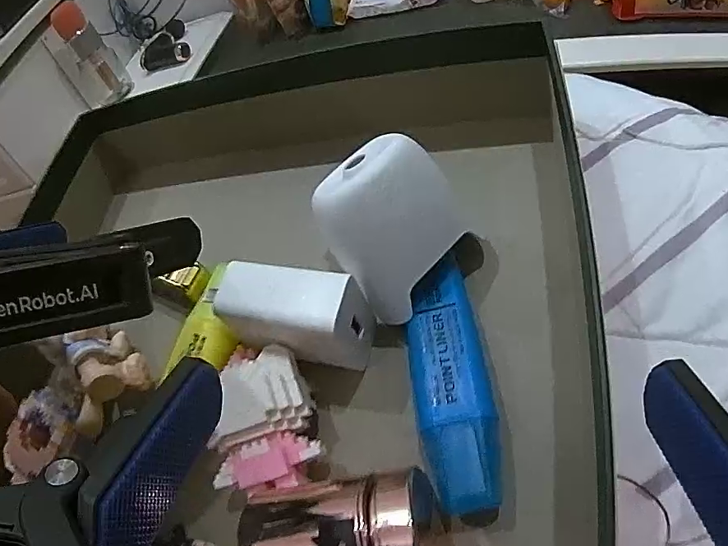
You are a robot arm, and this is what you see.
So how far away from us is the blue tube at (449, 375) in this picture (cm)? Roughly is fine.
roughly 16 cm
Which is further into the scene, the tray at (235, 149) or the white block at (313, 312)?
the tray
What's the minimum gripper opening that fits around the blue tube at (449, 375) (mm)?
roughly 26 mm
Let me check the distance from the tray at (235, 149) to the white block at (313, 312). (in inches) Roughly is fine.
roughly 6 in
